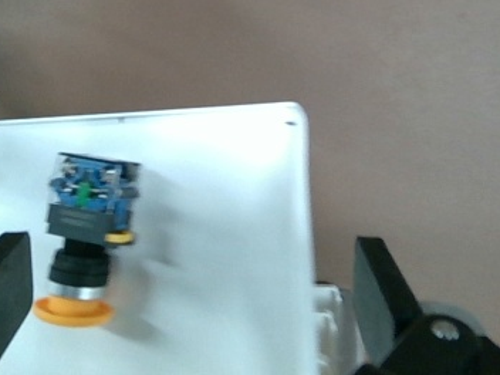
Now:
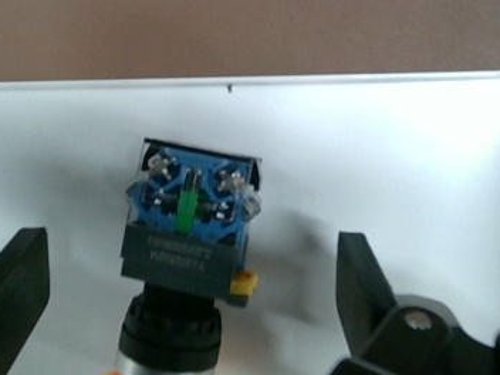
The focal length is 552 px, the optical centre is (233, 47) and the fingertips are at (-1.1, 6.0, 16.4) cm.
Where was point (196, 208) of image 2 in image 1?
[88, 191]
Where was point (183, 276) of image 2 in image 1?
[81, 232]
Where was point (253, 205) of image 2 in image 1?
[128, 190]
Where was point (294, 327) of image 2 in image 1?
[161, 268]
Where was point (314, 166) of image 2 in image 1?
[174, 170]
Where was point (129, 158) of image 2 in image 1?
[54, 164]
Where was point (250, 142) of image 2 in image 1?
[134, 153]
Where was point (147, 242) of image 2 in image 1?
[59, 212]
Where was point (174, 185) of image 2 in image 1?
[76, 179]
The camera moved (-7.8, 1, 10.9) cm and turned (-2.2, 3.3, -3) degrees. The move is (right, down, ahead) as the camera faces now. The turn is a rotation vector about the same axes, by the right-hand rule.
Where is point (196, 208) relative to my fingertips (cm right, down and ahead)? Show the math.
Same point in image 1: (88, 191)
Lens distortion: small
Corrected for the turn = (88, 191) rotated by (2.2, -3.3, 3) degrees = (48, 162)
Disparity in x = 48 − 196 = -148 px
Pixels from centre = 48 − 233 = -185 px
Depth = (focal length × move right − pixels from centre × move ahead) / disparity = (552 × (-7.8) − (-185) × 10.9) / (-148) = (-4305.6 − (-2016.5)) / (-148) = -2289.1 / (-148) = 15.5 cm
Right of the camera = (x − centre x) × depth / focal length = (196 − 233) × 15.5 / 552 = -1.0 cm
Down from the camera = (y − centre y) × depth / focal length = (208 − 47) × 15.5 / 552 = 4.5 cm
Offset = (right, down, depth) − fingertips = (-1.0, 4.5, 15.5) − (-1.1, 6.0, 16.4) = (0.1, -1.5, -0.9) cm
Would closing now pinch that exact spot? maybe
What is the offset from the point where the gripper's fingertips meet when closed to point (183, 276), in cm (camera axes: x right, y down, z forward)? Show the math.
Same point in image 1: (81, 232)
Lens distortion: small
Corrected for the turn = (81, 232) rotated by (2.2, -3.3, 3) degrees = (39, 203)
Disparity in x = 39 − 183 = -144 px
Pixels from centre = 39 − 233 = -194 px
Depth = (focal length × move right − pixels from centre × move ahead) / disparity = (552 × (-7.8) − (-194) × 10.9) / (-144) = (-4305.6 − (-2114.6)) / (-144) = -2191 / (-144) = 15.2 cm
Right of the camera = (x − centre x) × depth / focal length = (183 − 233) × 15.2 / 552 = -1.4 cm
Down from the camera = (y − centre y) × depth / focal length = (276 − 47) × 15.2 / 552 = 6.3 cm
Offset = (right, down, depth) − fingertips = (-1.4, 6.3, 15.2) − (-1.1, 6.0, 16.4) = (-0.3, 0.3, -1.2) cm
Would closing now pinch that exact spot? yes
